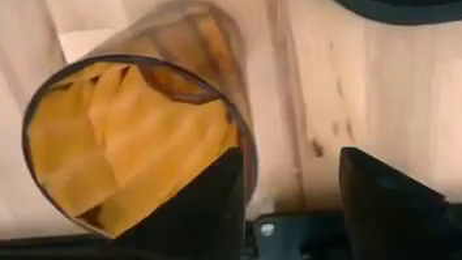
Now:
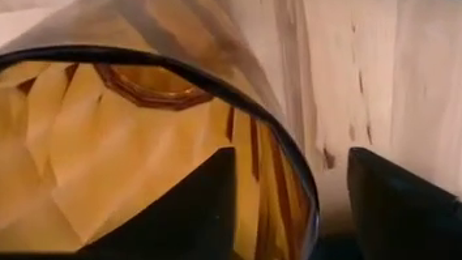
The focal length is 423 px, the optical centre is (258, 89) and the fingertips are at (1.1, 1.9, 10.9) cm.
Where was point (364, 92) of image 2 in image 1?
[343, 96]
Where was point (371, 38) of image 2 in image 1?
[345, 54]
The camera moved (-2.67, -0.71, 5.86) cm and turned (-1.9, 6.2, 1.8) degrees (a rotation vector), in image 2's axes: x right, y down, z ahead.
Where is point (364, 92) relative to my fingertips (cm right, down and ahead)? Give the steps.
Match in image 1: (343, 96)
Lens distortion: small
Corrected for the turn = (343, 96) rotated by (1.9, -6.2, -1.8) degrees = (296, 80)
Disparity in x = 296 - 364 = -68 px
Pixels from centre = 296 - 258 = 38 px
Depth = (focal length × move right - pixels from centre × move ahead) / disparity = (423 × (-2.67) - 38 × 5.86) / (-68) = (-1129.41 - 222.68) / (-68) = -1352.09 / (-68) = 19.9 cm
Right of the camera = (x - centre x) × depth / focal length = (364 - 258) × 19.9 / 423 = 5.0 cm
Down from the camera = (y - centre y) × depth / focal length = (92 - 89) × 19.9 / 423 = 0.1 cm
Offset = (right, down, depth) - fingertips = (5.0, 0.1, 19.9) - (1.1, 1.9, 10.9) = (3.9, -1.8, 9.0) cm
Is that point where the fingertips would close? no
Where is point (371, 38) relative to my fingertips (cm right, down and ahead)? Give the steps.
Match in image 1: (345, 54)
Lens distortion: small
Corrected for the turn = (345, 54) rotated by (1.9, -6.2, -1.8) degrees = (297, 39)
Disparity in x = 297 - 371 = -74 px
Pixels from centre = 297 - 258 = 39 px
Depth = (focal length × move right - pixels from centre × move ahead) / disparity = (423 × (-2.67) - 39 × 5.86) / (-74) = (-1129.41 - 228.54) / (-74) = -1357.95 / (-74) = 18.4 cm
Right of the camera = (x - centre x) × depth / focal length = (371 - 258) × 18.4 / 423 = 4.9 cm
Down from the camera = (y - centre y) × depth / focal length = (38 - 89) × 18.4 / 423 = -2.2 cm
Offset = (right, down, depth) - fingertips = (4.9, -2.2, 18.4) - (1.1, 1.9, 10.9) = (3.8, -4.1, 7.5) cm
Is that point where the fingertips would close? no
